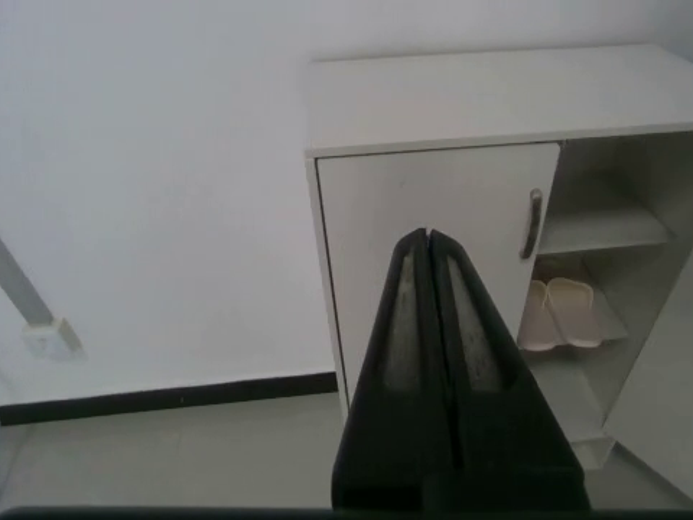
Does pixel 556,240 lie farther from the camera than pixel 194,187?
No

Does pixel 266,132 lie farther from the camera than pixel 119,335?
No

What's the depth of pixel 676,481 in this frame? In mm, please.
698

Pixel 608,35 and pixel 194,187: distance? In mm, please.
619

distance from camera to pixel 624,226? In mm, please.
615

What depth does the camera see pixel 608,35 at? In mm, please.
611

